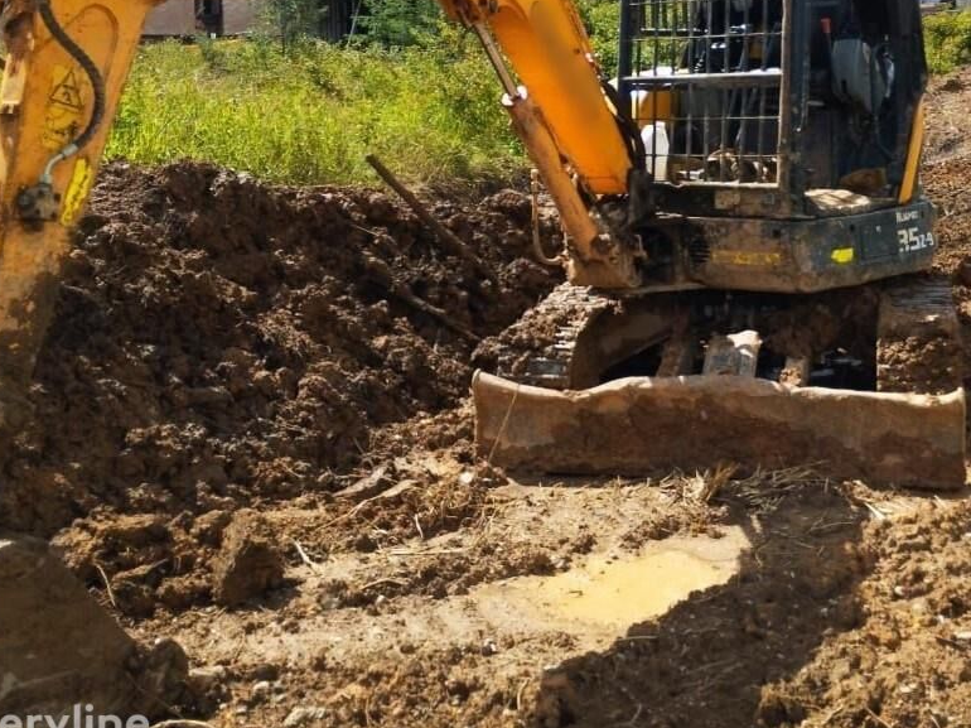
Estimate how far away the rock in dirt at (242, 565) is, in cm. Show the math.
Edges: (244, 509), (244, 606)
Physical span ≈ 35.2 cm
Span in the image = 606 - 509 = 97 px
Focal length ≈ 1330 px
Distance from the camera = focal length · physical span / span in the image = 1330 · 35.2 / 97 = 482.6 cm
